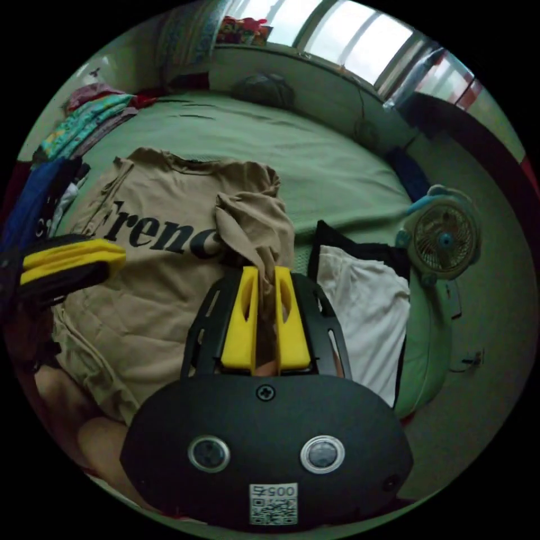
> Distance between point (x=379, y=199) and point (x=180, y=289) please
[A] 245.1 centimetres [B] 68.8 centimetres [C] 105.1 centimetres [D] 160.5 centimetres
B
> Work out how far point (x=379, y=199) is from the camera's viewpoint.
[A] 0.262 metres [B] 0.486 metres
B
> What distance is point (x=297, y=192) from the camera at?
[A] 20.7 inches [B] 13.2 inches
B
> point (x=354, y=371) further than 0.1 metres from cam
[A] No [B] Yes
B
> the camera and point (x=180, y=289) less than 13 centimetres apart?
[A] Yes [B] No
B
